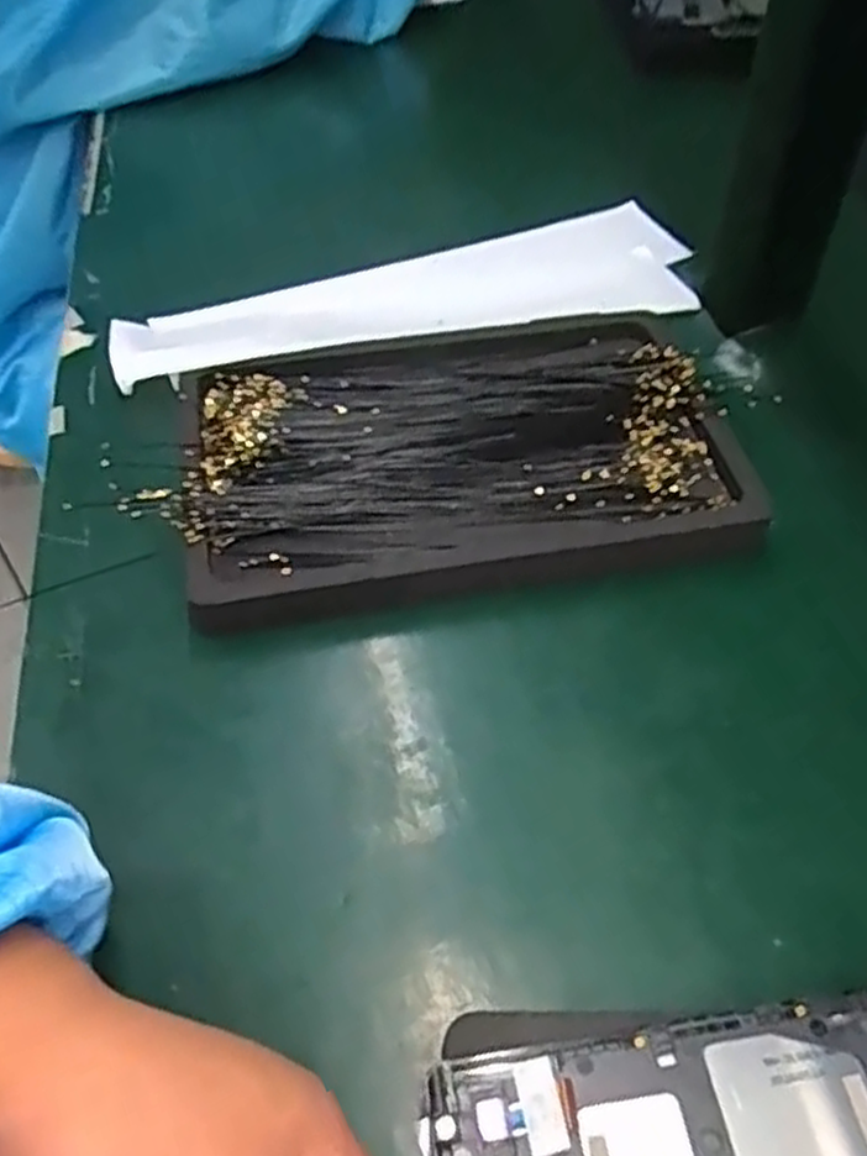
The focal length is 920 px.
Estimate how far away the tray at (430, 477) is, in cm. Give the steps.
Opposite edges: (161, 507), (727, 422)
True size ~ 25.9 cm
Size in the image = sqrt((727 - 161)**2 + (507 - 422)**2) = 572 px
Distance = focal length * true size / size in the image = 920 * 25.9 / 572 = 41.7 cm
